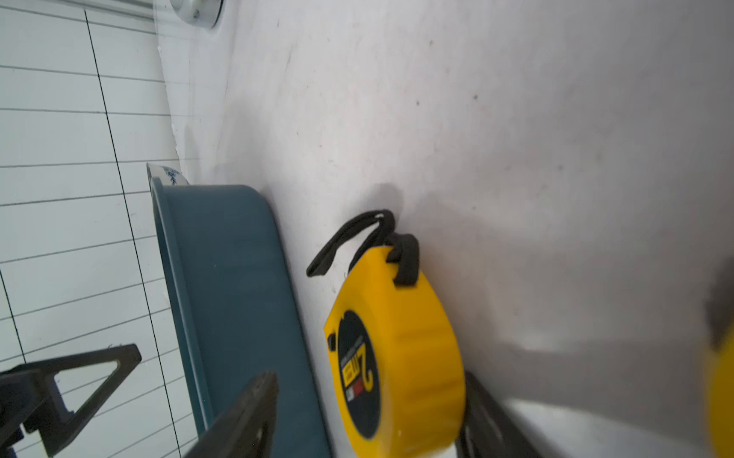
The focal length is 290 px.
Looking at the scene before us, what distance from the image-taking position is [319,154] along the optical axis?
142 millimetres

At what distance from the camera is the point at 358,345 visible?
0.09 m

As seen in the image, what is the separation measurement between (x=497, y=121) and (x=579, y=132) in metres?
0.02

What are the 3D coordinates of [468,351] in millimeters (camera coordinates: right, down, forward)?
(33, 37, 94)

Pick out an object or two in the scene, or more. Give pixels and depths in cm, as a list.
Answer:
- yellow tape measure [399, 353]: 7.8 cm
- dark teal storage box [230, 278]: 16.5 cm

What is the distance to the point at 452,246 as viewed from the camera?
0.298 feet

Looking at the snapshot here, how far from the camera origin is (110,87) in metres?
0.52

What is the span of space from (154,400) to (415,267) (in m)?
0.72

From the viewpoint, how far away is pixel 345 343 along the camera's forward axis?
104mm

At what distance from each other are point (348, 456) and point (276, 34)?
0.769 feet

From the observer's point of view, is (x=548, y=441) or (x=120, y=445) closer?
(x=548, y=441)

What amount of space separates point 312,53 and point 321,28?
0.01 m

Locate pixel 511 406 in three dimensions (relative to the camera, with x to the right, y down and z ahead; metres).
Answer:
(0.042, 0.049, 0.085)

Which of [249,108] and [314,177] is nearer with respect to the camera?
[314,177]

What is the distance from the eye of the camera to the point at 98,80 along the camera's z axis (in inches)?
20.16

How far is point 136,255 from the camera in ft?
1.81

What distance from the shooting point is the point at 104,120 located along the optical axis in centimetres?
51.8

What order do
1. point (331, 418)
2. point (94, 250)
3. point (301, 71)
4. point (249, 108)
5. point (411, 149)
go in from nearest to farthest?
point (411, 149), point (301, 71), point (331, 418), point (249, 108), point (94, 250)
